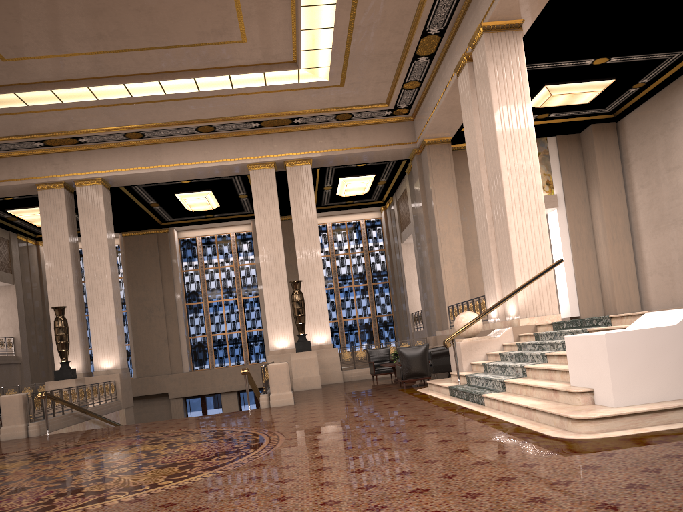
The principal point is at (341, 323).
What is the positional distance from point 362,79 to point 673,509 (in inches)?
520

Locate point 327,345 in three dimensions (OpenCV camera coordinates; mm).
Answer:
(-400, 601, 16375)

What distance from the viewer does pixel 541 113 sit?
15564mm

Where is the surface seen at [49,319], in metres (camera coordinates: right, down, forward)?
(-11.25, -0.14, 22.60)

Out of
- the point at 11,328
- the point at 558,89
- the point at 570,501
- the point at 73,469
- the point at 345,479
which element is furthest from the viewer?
the point at 11,328

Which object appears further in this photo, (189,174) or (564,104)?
(189,174)

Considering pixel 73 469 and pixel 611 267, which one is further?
pixel 611 267

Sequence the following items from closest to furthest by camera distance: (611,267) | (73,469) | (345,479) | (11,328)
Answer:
(345,479), (73,469), (611,267), (11,328)

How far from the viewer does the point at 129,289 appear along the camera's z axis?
22.7 metres

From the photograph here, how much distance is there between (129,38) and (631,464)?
1172cm

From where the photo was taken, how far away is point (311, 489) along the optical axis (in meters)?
4.14

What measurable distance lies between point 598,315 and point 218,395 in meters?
13.9

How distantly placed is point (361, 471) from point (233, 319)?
19589 mm

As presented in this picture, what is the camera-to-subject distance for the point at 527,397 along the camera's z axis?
675 centimetres

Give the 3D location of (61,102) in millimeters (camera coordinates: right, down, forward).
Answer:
(-6439, -5091, 13524)

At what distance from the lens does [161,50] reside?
1205cm

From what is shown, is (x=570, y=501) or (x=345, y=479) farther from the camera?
(x=345, y=479)

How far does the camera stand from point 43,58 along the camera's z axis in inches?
466

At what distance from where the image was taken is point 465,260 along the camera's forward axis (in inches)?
660

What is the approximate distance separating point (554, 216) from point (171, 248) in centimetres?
1409

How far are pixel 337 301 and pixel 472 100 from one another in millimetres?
13185

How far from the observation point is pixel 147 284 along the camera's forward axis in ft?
74.6

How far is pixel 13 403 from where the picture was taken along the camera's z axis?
420 inches
